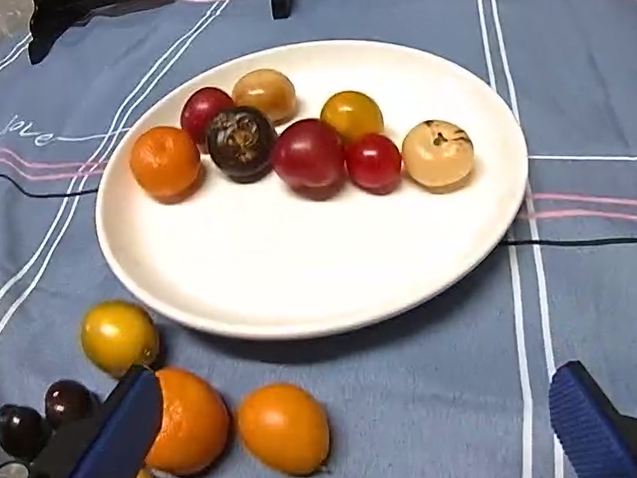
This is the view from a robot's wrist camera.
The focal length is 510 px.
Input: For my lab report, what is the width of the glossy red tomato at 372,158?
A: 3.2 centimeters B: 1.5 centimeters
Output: A
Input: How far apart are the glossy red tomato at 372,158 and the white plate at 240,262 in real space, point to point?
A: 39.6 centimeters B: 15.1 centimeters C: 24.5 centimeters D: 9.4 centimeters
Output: D
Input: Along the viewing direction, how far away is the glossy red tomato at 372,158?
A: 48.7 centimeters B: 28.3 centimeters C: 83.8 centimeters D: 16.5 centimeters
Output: B
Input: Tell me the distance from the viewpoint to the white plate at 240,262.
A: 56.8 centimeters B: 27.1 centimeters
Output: B
